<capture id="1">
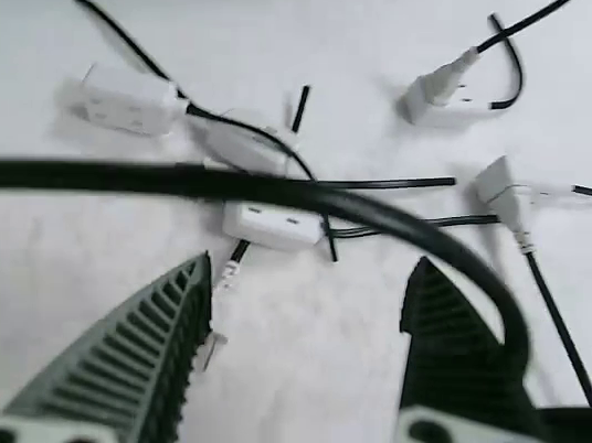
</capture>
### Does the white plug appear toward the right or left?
right

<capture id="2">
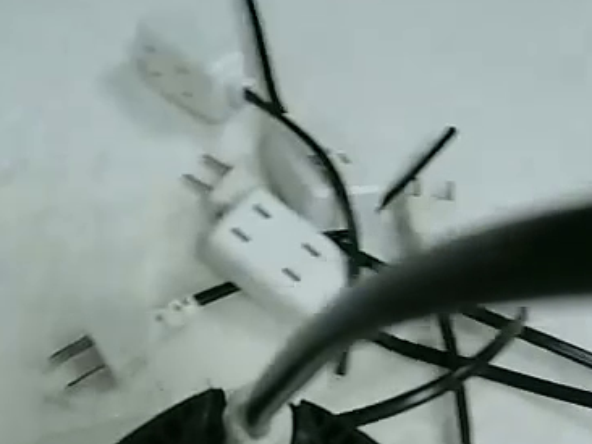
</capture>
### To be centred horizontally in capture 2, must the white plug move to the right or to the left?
right

